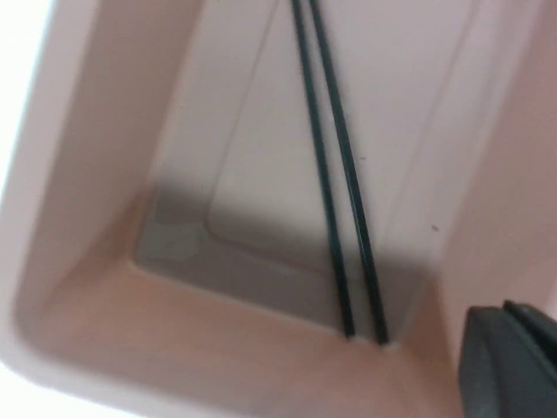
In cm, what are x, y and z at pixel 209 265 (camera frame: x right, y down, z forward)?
(-3.9, 3.2, 29.5)

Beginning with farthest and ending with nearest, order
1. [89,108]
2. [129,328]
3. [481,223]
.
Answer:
[481,223] → [129,328] → [89,108]

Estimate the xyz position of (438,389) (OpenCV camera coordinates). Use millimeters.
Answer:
(80, 90, 259)

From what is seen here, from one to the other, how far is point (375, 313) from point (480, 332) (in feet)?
0.66

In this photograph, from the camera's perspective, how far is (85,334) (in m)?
0.23

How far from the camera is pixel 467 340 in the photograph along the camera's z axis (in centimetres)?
11.3

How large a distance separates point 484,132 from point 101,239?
21.5 centimetres

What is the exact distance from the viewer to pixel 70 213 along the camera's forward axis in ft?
0.72

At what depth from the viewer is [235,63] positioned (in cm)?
28.4

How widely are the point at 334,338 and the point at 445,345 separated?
0.203 ft

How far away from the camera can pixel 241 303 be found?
0.975 ft

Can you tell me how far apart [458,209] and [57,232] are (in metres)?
0.21

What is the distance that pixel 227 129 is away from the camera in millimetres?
288

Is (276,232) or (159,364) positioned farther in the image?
(276,232)

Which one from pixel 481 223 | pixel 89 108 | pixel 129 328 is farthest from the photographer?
pixel 481 223

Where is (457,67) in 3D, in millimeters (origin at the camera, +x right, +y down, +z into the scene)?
(100, -79, 290)

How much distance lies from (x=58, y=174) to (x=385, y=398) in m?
0.18

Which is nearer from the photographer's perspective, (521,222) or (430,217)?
(521,222)

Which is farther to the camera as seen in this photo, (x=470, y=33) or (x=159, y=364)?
(x=470, y=33)

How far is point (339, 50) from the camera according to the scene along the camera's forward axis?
286 millimetres

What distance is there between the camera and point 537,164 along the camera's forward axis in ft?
0.81

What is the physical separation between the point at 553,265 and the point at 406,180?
9.8 cm

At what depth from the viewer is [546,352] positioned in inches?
3.73
